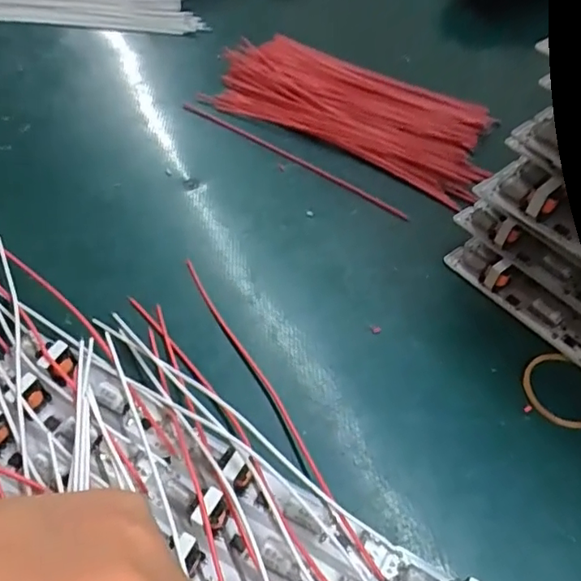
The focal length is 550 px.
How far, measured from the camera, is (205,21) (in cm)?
37.6

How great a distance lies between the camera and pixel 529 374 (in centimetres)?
21.3

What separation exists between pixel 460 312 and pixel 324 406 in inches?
2.97

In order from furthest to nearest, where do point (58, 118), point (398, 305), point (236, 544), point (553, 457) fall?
point (58, 118), point (398, 305), point (553, 457), point (236, 544)

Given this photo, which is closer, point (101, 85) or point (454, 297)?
point (454, 297)

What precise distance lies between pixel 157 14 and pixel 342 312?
0.269 meters

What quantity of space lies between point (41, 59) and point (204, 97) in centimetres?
11.1

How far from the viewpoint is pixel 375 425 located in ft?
0.653

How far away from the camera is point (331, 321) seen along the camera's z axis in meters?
0.224

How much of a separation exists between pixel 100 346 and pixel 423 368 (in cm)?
12.2

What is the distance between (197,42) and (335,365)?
0.250m

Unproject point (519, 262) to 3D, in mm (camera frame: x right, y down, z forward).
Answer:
(96, -12, 231)

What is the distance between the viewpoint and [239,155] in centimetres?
28.5

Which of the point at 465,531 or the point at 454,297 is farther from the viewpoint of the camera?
the point at 454,297

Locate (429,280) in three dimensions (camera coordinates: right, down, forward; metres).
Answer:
(0.062, -0.004, 0.244)

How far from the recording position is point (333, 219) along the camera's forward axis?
0.849 ft

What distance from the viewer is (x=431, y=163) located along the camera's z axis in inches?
11.23

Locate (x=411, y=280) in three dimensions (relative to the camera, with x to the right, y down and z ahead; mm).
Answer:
(53, -4, 242)

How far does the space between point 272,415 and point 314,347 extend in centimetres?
3.4

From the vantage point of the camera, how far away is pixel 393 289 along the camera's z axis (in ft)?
0.778

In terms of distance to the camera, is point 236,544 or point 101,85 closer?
point 236,544

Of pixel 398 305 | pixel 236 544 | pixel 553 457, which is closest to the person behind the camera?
pixel 236 544

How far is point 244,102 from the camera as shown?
0.313 m
